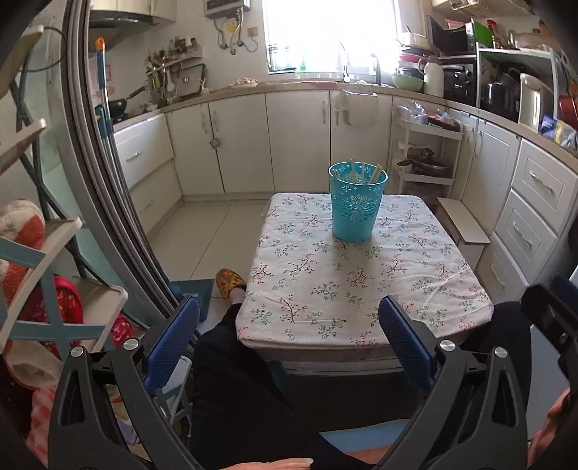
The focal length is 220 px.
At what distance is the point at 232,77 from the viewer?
144.5 centimetres

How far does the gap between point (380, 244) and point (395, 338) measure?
0.446 m

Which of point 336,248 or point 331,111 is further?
point 331,111

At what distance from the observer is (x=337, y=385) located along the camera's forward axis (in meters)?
0.597

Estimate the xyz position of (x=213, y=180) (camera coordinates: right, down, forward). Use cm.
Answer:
(-52.6, -38.3, 148.7)

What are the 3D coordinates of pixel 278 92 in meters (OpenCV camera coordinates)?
(-0.051, -0.812, 1.078)

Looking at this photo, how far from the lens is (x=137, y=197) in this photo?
1.080 metres

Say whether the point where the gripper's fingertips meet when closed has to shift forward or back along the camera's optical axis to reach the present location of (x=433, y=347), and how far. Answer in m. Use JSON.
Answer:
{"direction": "back", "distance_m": 0.066}

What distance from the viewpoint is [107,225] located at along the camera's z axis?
0.344 metres

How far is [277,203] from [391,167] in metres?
0.927

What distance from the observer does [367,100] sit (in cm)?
93.2

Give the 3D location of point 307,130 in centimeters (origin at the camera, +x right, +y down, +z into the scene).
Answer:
(11.7, -61.5, 120.5)

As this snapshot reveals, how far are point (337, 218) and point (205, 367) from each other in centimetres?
40.4

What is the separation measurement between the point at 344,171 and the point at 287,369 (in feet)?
2.104

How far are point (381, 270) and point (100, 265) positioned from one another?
618 millimetres

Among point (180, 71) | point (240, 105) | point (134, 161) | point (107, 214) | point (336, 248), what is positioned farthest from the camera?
point (180, 71)

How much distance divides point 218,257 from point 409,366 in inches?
45.05

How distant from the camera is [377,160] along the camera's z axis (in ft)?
4.084

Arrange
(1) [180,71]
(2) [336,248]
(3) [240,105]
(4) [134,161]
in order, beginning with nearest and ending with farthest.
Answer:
(2) [336,248], (4) [134,161], (3) [240,105], (1) [180,71]

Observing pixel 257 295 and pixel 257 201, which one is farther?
pixel 257 201

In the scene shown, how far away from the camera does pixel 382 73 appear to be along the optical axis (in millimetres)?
1270

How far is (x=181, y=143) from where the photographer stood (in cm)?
131.3

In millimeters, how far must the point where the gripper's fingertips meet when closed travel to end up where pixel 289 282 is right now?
299

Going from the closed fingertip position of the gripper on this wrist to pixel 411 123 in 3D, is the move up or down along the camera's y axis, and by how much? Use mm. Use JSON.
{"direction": "up", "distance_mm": 573}

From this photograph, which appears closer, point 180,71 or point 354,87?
point 354,87

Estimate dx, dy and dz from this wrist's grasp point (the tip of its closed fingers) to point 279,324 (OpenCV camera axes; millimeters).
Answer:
(-14, 113, 219)

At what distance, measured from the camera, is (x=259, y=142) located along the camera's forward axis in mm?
1283
